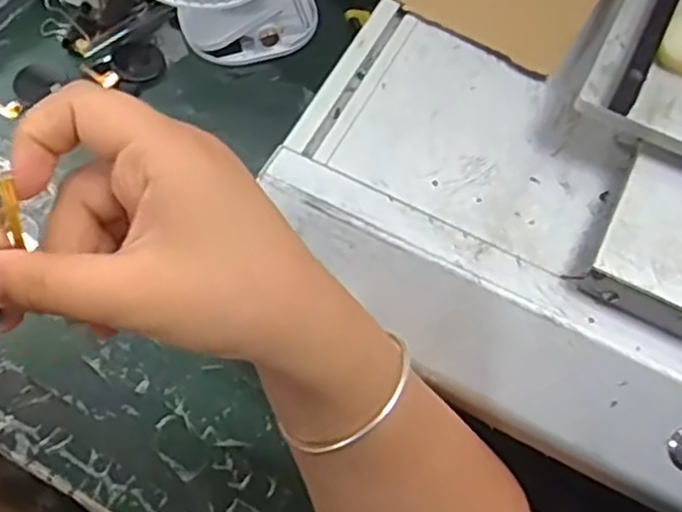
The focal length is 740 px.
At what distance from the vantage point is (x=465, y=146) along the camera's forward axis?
0.391 meters

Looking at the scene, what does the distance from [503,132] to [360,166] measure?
0.079 m

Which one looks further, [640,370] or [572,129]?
[572,129]

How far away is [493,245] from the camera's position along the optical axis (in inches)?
14.49

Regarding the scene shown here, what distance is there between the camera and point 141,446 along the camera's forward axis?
1.527 feet

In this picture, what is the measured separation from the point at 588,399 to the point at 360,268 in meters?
0.125

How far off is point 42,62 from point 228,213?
423mm

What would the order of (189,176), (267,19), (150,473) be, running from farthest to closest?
(267,19) > (150,473) > (189,176)

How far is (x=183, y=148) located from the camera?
23.8 centimetres

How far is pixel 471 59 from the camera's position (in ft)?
1.364

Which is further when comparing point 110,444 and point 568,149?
point 110,444

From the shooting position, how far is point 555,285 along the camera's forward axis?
0.359 m

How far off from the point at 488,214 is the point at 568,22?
0.128 metres

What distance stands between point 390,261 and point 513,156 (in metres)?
0.087

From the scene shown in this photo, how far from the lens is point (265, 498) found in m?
0.457

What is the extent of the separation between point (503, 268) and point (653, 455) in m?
0.108

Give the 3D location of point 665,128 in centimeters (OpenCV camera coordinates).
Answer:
(15.4, -6.1, 34.9)

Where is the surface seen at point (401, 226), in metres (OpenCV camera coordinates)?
(0.030, -0.015, 0.371)

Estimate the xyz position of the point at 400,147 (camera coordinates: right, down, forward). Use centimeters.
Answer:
(3.2, -5.8, 39.2)

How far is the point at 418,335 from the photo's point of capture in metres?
0.368

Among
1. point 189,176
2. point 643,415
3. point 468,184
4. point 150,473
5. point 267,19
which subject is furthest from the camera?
point 267,19

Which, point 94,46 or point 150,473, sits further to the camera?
point 94,46

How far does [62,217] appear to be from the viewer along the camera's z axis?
0.255 m
